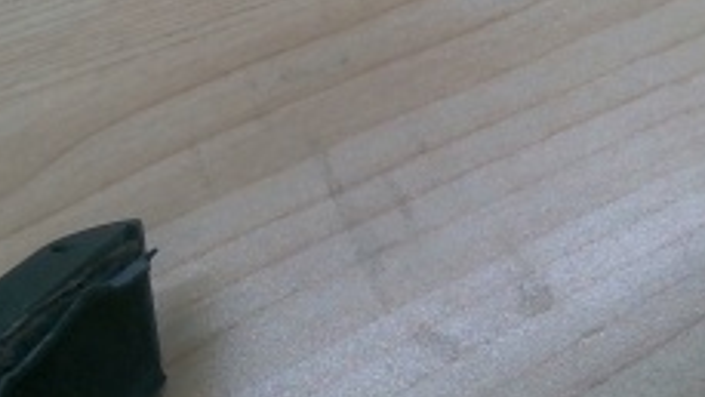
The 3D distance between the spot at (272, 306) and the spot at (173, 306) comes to 15 mm.
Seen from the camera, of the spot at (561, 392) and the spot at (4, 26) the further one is the spot at (4, 26).
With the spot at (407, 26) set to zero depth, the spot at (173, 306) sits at -21 mm.
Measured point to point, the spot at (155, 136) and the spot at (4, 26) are 42 mm apart.
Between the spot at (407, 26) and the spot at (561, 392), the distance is 71 mm.
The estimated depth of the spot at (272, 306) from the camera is 103 mm.
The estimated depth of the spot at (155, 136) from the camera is 118 mm.
